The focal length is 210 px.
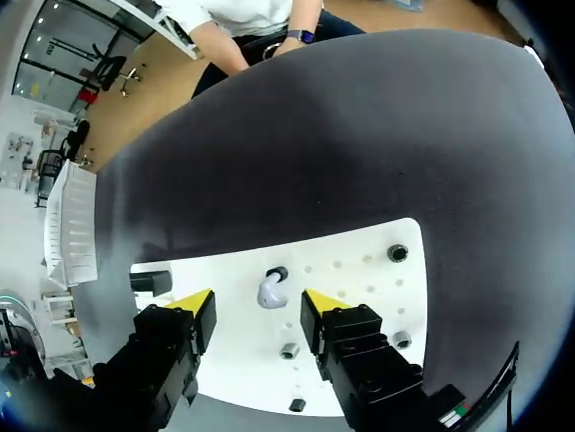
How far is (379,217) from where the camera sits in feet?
0.438

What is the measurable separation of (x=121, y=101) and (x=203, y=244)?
2992 millimetres

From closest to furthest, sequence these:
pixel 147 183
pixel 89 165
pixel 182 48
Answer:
pixel 147 183
pixel 182 48
pixel 89 165

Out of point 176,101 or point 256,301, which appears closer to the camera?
point 256,301

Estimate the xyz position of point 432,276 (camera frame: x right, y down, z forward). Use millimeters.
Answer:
(101, 40, 116)

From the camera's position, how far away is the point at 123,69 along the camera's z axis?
203.0cm

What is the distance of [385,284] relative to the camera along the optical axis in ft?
0.399

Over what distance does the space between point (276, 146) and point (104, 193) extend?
1.083 feet

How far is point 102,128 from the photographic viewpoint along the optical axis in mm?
1921

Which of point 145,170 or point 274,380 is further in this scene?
point 145,170

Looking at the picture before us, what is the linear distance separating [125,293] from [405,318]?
331 millimetres

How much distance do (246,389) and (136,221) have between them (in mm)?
233

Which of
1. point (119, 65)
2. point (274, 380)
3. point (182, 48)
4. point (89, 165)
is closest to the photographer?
point (274, 380)

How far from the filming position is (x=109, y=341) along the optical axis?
246 millimetres

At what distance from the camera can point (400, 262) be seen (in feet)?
0.393

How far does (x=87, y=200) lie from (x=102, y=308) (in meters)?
0.213

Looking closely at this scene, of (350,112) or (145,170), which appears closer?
(350,112)

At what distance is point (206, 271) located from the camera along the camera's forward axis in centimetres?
16.5

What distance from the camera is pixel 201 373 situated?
159 mm

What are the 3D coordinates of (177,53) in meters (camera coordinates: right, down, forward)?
(-1.086, -1.713, 1.487)

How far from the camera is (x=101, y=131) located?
1921 millimetres

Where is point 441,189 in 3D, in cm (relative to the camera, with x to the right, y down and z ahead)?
(10.9, -1.8, 11.9)

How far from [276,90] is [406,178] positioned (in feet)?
0.438
